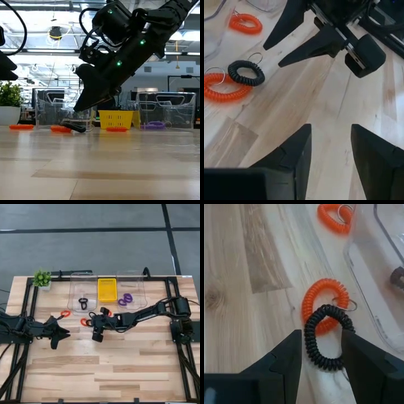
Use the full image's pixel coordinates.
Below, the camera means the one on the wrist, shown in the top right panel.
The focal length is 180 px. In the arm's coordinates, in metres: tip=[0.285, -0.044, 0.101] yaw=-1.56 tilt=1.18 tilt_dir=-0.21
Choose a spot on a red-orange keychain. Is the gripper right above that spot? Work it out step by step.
Red-orange keychain: pixel (220, 87)
Going straight down, the gripper lands at: (273, 189)
Gap right in the picture ≈ -0.087 m
Gap up in the picture ≈ 0.099 m
Picture right, in the arm's axes = (cos(yaw), sin(yaw)) = (cos(-1.56), sin(-1.56)) = (0.011, -1.000)
Picture up, in the arm's axes = (-sin(yaw), cos(yaw)) = (1.000, 0.011)
Move = gap right · picture right + gap up · picture up = -0.087 · (0.011, -1.000) + 0.099 · (1.000, 0.011) = (0.098, 0.088) m
New position = tip + move = (0.285, -0.044) + (0.098, 0.088) = (0.383, 0.044) m
Length of the move = √(0.098² + 0.088²) = 0.132 m
Lined up (within 0.02 m)? 0.132 ≥ 0.02, so no
